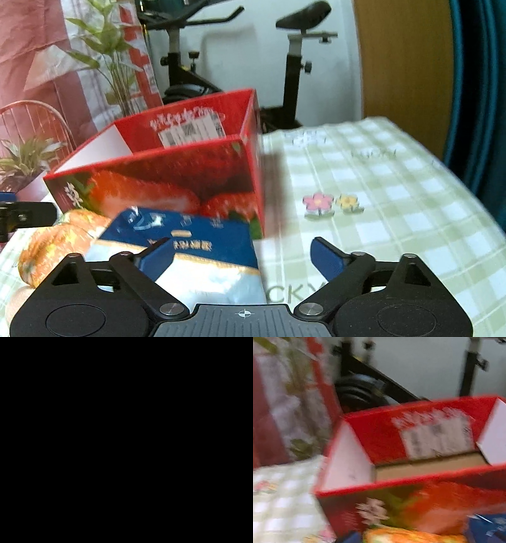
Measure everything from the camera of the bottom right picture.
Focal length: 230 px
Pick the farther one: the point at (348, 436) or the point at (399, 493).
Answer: The point at (348, 436)
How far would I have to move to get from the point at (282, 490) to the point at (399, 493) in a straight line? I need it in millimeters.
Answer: 373 millimetres
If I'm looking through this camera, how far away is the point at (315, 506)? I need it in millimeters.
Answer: 428 millimetres
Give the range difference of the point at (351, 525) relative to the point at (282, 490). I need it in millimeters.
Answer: -247 millimetres
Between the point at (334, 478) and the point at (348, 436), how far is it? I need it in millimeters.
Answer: 128 millimetres
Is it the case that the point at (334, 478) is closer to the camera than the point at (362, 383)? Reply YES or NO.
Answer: YES
